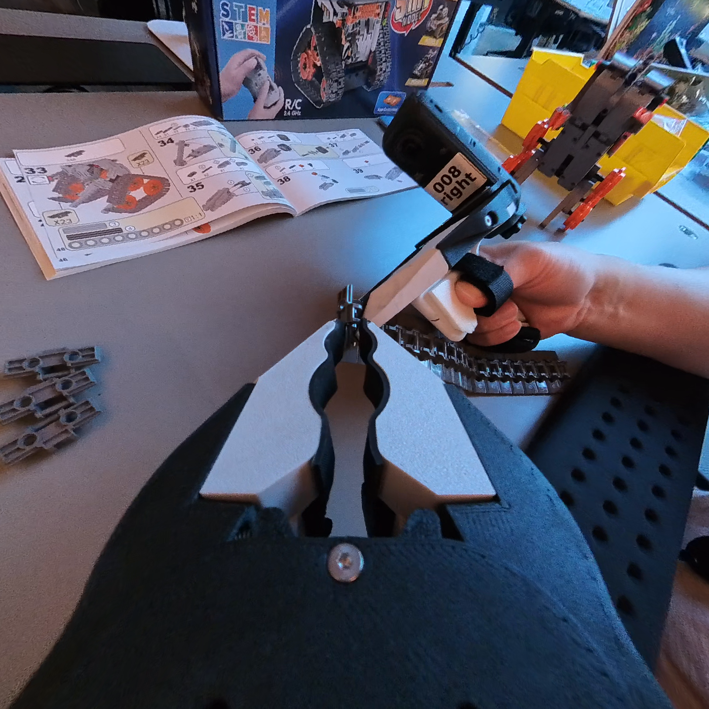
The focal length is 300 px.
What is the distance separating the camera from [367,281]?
0.259 m

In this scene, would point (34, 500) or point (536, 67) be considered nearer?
point (34, 500)

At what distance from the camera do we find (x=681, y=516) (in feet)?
0.634

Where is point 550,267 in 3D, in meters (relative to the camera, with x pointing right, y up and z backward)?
(0.131, 0.058, -0.198)

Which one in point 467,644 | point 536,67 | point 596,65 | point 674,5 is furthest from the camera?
point 674,5

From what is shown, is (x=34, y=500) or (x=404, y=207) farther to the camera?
(x=404, y=207)

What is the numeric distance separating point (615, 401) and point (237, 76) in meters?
0.459

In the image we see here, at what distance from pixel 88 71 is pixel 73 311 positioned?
0.313m

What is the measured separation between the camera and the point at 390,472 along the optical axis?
0.227 feet

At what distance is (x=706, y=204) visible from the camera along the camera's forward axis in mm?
665

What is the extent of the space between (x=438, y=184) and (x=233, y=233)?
0.170 meters

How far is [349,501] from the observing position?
0.166 meters

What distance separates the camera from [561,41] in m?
3.424

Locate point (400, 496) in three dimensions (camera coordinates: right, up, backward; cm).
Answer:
(1.1, -3.3, -6.9)

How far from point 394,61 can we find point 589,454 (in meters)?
0.492

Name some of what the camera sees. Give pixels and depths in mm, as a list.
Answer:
- printed toy box (318,57): 330 mm
- table (238,314): 208 mm

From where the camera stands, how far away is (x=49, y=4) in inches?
69.83

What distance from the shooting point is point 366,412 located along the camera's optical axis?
0.197 m
